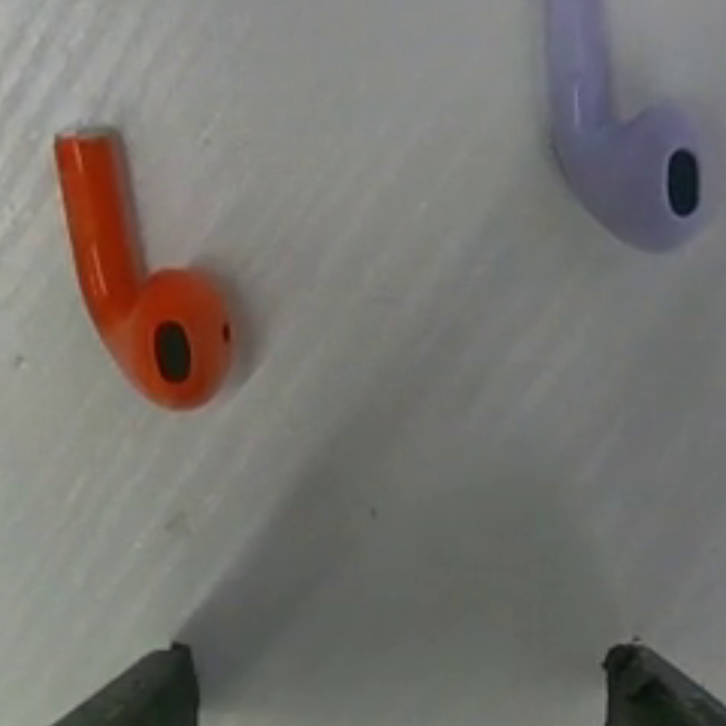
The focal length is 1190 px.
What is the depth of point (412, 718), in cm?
15.4
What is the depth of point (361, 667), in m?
0.151
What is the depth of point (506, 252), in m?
0.135
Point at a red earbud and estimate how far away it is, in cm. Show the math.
Location: (149, 307)
Opposite edges: (54, 156), (215, 394)
Size in pixels = √((215 − 54)² + (394 − 156)²) = 287 px
True size ≈ 3.1 cm
Depth = focal length × true size / size in pixels = 1190 × 3.1 / 287 = 12.9 cm
